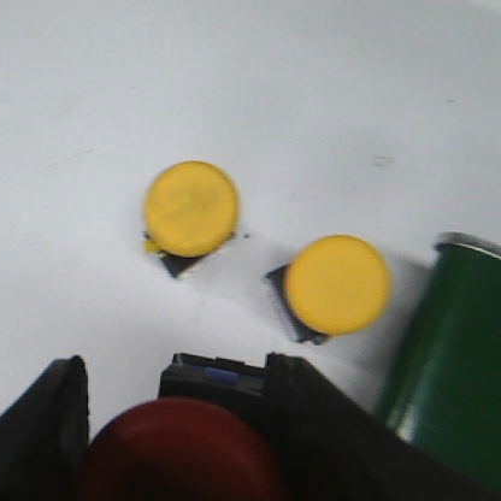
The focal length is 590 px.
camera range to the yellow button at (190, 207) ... 0.231 m
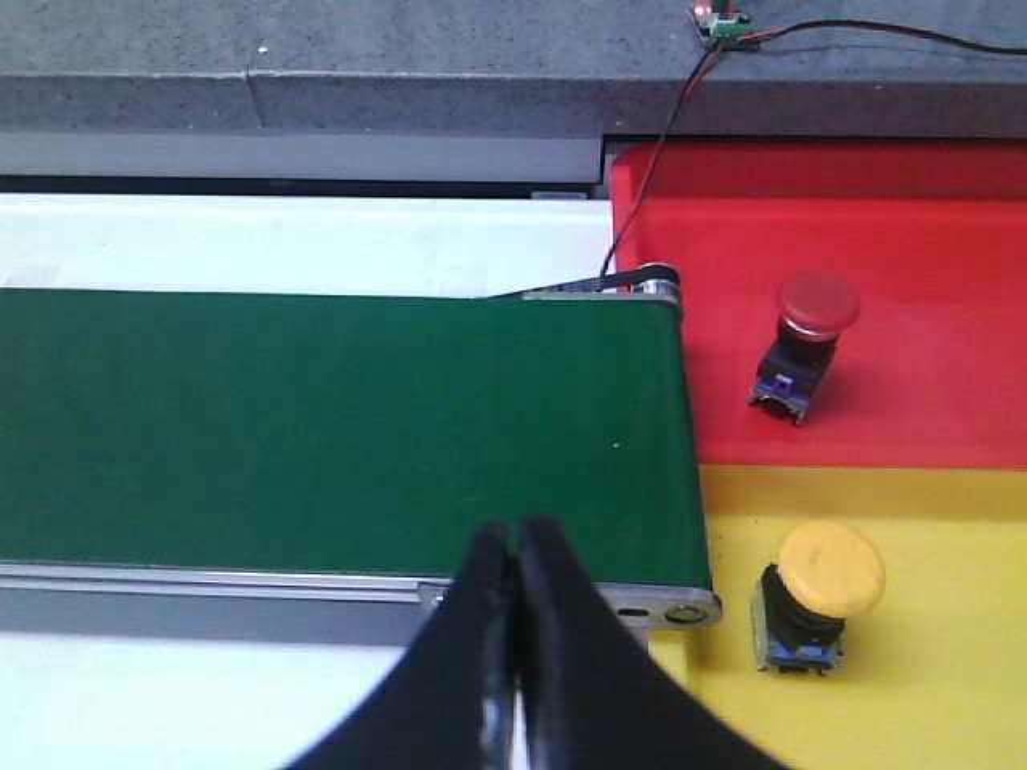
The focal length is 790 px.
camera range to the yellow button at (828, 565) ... 0.292 m
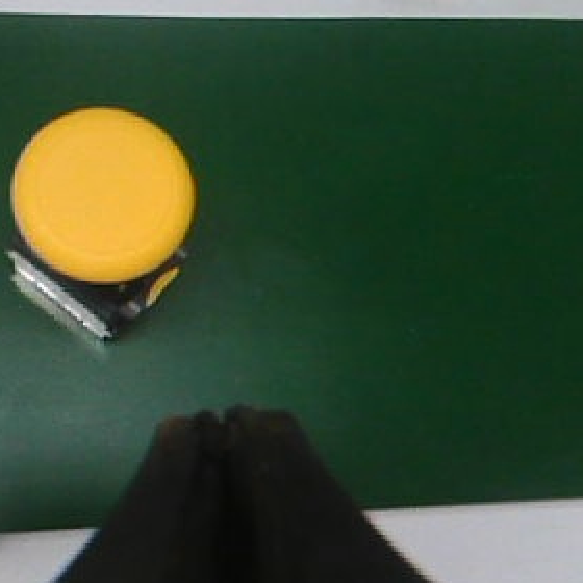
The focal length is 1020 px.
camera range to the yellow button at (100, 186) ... 0.205 m
